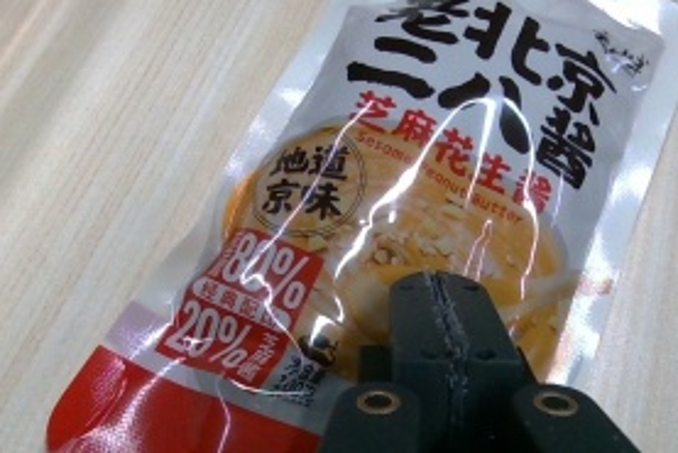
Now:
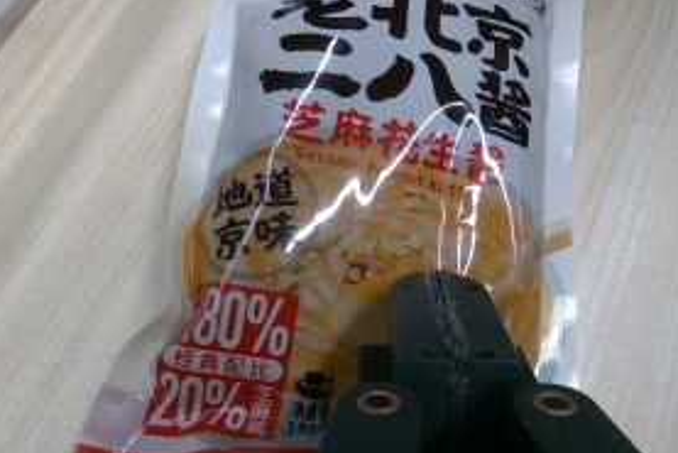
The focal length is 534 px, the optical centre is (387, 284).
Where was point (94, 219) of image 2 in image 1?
[12, 274]
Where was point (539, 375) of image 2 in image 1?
hidden
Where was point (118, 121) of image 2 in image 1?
[35, 172]
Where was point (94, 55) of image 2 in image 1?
[9, 106]
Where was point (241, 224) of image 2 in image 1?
moved
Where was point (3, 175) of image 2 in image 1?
out of view
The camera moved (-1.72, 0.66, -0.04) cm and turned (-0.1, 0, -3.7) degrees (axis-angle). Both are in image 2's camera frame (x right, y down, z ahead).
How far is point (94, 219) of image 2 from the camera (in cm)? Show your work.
Same point in image 1: (12, 274)
Lens distortion: small
Without the rotation = (12, 274) rotated by (0.1, 0, 3.7) degrees = (13, 249)
Parallax in x = 13 - 94 = -81 px
Pixels from centre = 13 - 387 = -374 px
Depth = (focal length * move right - pixels from centre * move ahead) / parallax = (534 * (-1.72) - (-374) * (-0.04)) / (-81) = (-918.48 - 14.96) / (-81) = -933.44 / (-81) = 11.5 cm
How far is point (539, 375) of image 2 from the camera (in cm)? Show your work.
Same point in image 1: hidden, so can't triangulate
Depth by eye: about 11.0 cm
